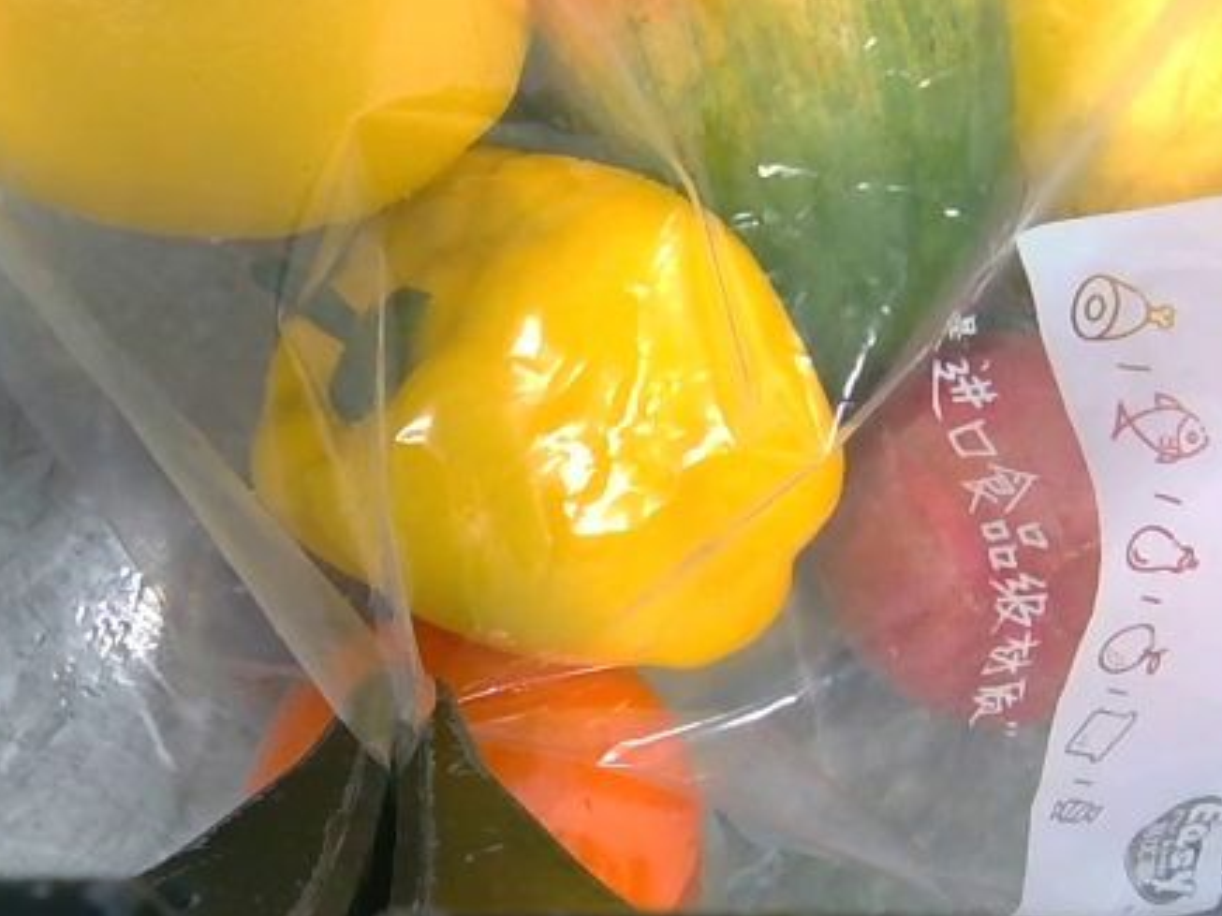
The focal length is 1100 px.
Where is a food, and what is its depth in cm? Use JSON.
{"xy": [591, 470], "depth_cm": 13.3}
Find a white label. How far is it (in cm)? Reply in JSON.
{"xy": [1198, 324], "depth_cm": 15.5}
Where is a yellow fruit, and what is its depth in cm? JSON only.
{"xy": [248, 63], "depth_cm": 12.2}
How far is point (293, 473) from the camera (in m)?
0.145
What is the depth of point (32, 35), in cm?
12.1
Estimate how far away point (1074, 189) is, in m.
0.167
